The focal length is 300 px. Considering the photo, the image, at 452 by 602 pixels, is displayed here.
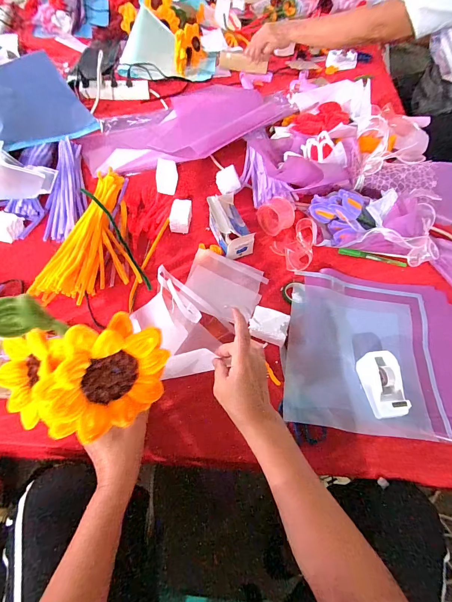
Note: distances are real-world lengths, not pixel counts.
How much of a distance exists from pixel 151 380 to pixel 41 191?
21.58 inches

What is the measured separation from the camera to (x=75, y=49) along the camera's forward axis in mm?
1056

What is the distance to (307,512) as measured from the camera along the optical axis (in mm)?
330

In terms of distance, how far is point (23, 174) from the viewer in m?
0.558

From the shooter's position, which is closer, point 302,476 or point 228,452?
point 302,476

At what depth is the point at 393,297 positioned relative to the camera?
592mm

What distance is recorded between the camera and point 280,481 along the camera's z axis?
0.353 meters

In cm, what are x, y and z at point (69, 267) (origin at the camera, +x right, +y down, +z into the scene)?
(-28.3, -6.1, 53.7)

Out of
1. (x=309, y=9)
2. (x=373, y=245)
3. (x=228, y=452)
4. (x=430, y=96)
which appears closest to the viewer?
(x=228, y=452)

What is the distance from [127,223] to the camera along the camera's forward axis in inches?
25.47

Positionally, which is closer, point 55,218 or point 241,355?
point 241,355

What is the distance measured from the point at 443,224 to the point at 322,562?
706mm

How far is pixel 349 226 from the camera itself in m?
0.596

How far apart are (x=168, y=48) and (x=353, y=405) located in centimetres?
111.3

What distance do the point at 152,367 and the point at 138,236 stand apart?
419mm

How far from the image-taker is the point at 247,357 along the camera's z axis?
1.293ft

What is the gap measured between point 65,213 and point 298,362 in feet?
1.850

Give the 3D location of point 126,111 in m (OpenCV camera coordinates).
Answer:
(-0.294, -0.560, 0.876)

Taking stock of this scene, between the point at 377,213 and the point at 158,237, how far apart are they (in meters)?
0.443

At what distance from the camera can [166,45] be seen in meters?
0.913

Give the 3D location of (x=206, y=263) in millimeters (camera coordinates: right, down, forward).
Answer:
(-39, -76, 602)

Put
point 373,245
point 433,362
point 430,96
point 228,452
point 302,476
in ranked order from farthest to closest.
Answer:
1. point 430,96
2. point 373,245
3. point 433,362
4. point 228,452
5. point 302,476
